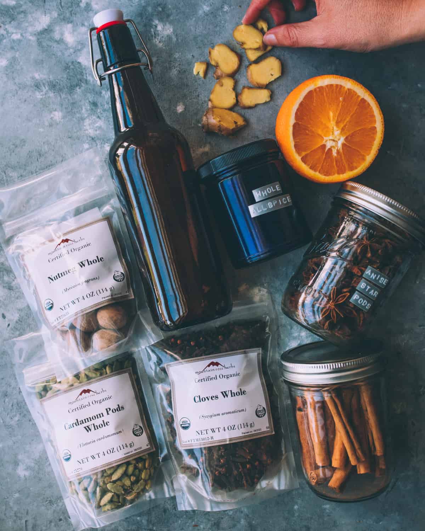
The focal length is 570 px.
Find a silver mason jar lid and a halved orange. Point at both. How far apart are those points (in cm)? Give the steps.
Silver mason jar lid: pixel (330, 363), depth ≈ 45.0 cm
Halved orange: pixel (330, 128), depth ≈ 46.9 cm
Offset in the image plane ≈ 18.8 cm
Depth offset = 46.9 - 45.0 = 1.9 cm
Straight-line distance = √(offset in the image plane² + depth offset²) = √(18.8² + 1.9²) = 18.9 cm
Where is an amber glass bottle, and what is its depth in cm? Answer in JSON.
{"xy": [159, 197], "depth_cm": 45.3}
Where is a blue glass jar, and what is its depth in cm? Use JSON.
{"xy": [254, 203], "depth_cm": 46.6}
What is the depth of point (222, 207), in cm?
47.7
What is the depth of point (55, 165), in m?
0.529
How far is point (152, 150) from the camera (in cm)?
44.8
